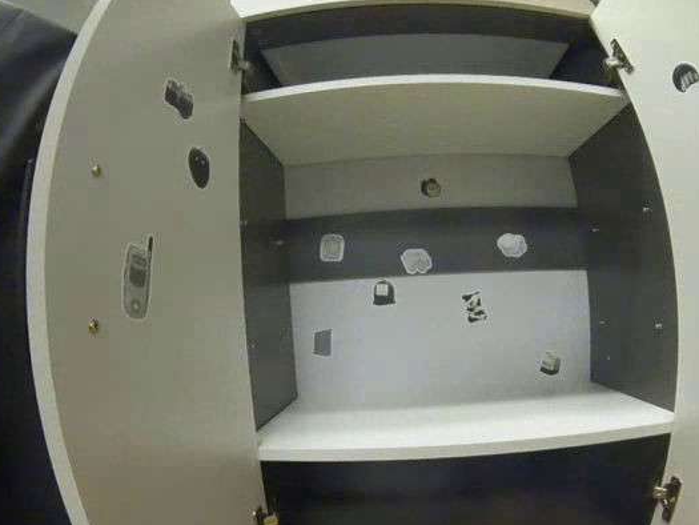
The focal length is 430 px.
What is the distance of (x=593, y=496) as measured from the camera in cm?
48.1

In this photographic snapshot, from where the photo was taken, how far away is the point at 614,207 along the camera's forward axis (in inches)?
20.86

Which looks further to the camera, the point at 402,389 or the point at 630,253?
the point at 402,389

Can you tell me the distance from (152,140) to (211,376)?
0.209 meters

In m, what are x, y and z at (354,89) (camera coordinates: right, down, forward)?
(0.007, -0.238, 0.475)

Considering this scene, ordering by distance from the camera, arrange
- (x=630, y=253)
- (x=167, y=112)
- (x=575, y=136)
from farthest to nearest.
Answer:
(x=575, y=136), (x=630, y=253), (x=167, y=112)

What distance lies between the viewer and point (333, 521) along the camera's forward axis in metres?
0.503

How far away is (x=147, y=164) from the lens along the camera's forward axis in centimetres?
26.0

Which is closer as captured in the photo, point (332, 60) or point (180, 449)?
point (180, 449)

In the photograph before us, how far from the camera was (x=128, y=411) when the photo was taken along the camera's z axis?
7.90 inches

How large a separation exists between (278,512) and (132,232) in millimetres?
392

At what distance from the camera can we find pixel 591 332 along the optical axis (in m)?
0.619

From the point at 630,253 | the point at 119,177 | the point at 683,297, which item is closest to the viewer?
the point at 119,177

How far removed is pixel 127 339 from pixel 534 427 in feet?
1.329

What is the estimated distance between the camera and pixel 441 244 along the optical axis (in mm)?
670

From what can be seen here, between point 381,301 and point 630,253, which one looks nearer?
point 630,253

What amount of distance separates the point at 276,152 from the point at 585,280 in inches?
21.66

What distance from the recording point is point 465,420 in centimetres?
47.0

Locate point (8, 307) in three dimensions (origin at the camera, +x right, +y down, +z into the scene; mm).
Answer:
(-596, 46, 572)

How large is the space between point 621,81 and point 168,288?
0.581m

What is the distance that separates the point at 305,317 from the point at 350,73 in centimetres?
48.9

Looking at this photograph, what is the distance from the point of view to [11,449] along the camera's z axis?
0.503 meters

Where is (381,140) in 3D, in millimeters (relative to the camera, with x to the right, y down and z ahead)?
(49, -216, 635)
